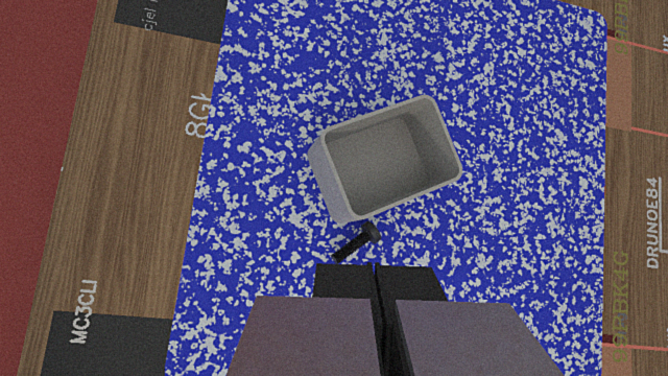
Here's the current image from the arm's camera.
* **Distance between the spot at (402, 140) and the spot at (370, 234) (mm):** 90
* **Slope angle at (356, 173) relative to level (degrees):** 0
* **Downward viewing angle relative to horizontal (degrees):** 75
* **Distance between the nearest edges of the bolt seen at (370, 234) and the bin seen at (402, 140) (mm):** 5
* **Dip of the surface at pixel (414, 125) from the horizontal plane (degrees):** 90
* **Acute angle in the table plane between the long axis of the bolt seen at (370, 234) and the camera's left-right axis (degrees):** 35
